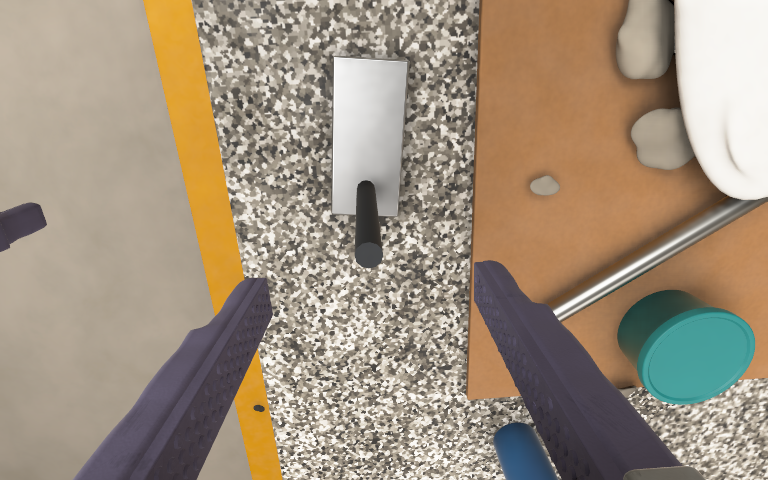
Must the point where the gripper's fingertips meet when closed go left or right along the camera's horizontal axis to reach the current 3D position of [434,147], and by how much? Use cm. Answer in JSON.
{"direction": "right", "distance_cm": 4.9}

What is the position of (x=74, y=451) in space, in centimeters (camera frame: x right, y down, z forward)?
(-110.6, 75.6, 150.5)

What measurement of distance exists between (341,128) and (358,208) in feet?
0.28

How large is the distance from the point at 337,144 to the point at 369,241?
0.15 meters

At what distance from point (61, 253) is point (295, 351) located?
1.16 m

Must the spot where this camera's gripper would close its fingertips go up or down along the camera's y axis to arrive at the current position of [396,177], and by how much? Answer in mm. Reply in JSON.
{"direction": "up", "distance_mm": 73}

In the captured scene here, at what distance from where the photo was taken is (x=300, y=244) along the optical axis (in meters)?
0.40

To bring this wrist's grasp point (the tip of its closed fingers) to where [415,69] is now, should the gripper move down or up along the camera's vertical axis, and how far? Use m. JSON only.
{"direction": "up", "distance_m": 0.159}

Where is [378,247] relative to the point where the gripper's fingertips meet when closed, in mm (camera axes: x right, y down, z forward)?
(2, -15, 66)

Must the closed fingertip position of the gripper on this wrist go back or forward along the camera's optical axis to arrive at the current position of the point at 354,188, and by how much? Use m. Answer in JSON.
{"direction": "forward", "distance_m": 0.198}

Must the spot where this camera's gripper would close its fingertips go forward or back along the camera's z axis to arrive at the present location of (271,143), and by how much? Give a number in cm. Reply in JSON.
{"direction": "forward", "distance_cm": 19.3}

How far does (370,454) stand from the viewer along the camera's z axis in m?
0.50

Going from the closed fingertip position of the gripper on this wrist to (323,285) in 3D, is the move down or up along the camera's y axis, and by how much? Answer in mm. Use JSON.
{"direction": "down", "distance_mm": 25}

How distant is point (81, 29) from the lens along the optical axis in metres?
1.02

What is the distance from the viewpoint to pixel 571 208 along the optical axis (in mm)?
386

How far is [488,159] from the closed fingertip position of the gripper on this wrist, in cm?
23.7

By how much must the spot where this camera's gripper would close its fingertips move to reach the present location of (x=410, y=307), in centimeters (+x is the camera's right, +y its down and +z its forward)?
(3.2, 4.9, 26.1)

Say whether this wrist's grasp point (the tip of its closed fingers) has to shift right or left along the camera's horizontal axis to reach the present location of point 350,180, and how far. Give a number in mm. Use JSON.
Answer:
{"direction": "left", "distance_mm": 24}

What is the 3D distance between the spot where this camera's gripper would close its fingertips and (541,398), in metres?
0.08

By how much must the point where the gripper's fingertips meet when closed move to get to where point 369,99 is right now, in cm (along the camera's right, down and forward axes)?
(-0.7, -13.2, 17.1)
